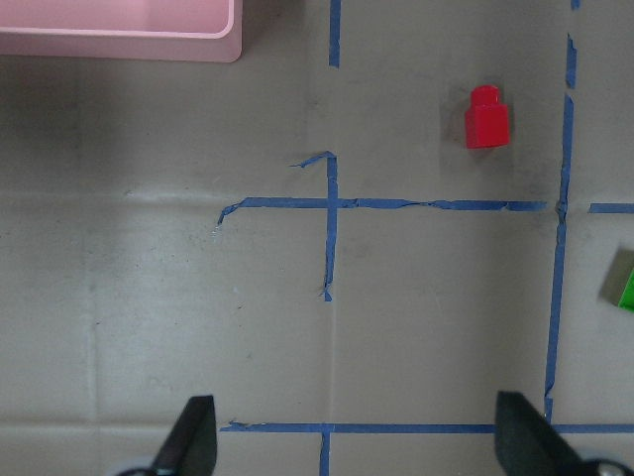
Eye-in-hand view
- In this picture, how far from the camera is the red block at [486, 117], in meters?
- The range from the camera to the red block at [486, 117] is 0.435 m.
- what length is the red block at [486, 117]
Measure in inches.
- The estimate for the length of the red block at [486, 117] is 2.4 in.
